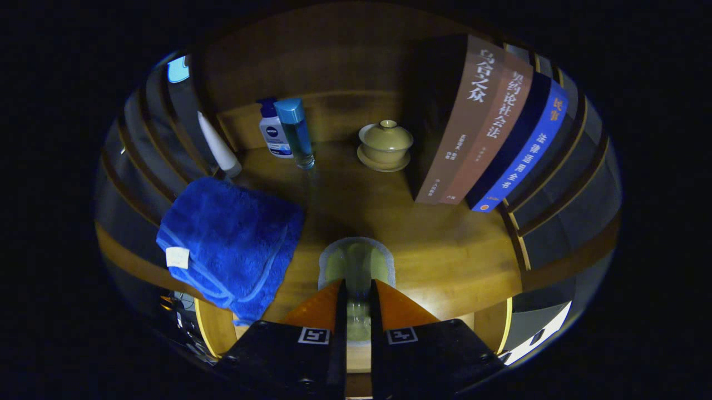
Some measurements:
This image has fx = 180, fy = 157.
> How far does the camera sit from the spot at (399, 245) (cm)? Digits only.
21.7
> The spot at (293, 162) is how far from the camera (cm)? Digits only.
29.9
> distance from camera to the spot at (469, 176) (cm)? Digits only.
19.3
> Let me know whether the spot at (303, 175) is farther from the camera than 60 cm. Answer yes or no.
No
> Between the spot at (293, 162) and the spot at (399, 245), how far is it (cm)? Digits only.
23.6
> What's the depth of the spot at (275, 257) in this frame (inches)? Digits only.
7.2
